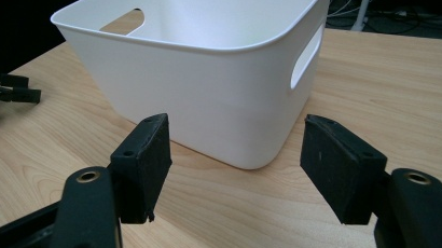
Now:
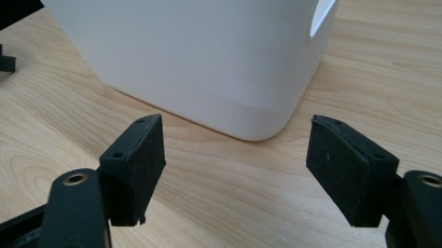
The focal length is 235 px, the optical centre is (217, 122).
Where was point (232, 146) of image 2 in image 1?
[231, 173]
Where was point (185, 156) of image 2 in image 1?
[191, 182]
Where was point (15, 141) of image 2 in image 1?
[41, 167]
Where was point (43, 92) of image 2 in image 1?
[65, 121]
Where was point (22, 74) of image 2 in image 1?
[45, 105]
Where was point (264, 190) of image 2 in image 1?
[258, 212]
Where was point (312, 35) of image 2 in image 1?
[293, 86]
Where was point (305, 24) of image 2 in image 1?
[285, 80]
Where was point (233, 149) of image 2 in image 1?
[232, 176]
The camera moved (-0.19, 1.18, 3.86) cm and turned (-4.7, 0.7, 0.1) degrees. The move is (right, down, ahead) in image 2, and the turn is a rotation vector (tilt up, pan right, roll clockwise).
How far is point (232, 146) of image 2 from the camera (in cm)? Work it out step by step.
Same point in image 1: (231, 173)
Lens distortion: small
With the camera's turn undone = (231, 173) rotated by (4.7, -0.7, -0.1) degrees = (228, 153)
Disparity in y = 153 - 146 = 7 px, too small to triangulate
Depth ≈ 21.7 cm
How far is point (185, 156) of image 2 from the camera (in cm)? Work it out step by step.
Same point in image 1: (191, 182)
Lens distortion: small
With the camera's turn undone = (191, 182) rotated by (4.7, -0.7, -0.1) degrees = (189, 162)
Disparity in y = 162 - 156 = 6 px, too small to triangulate
Depth ≈ 21.8 cm
